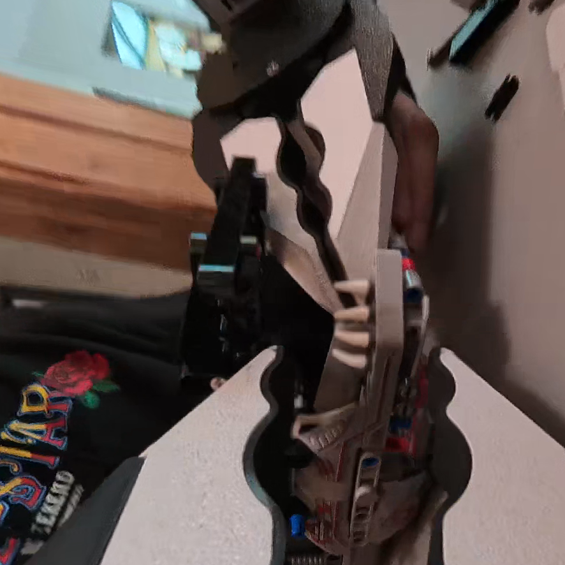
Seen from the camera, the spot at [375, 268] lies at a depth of 5.8in.
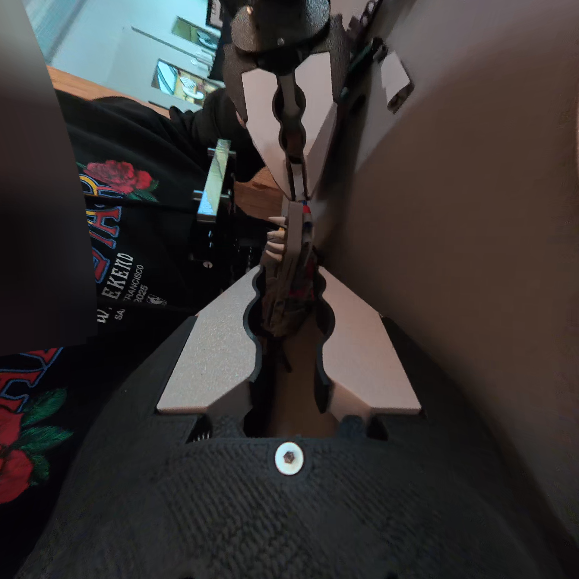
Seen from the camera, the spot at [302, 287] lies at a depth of 6.5in.
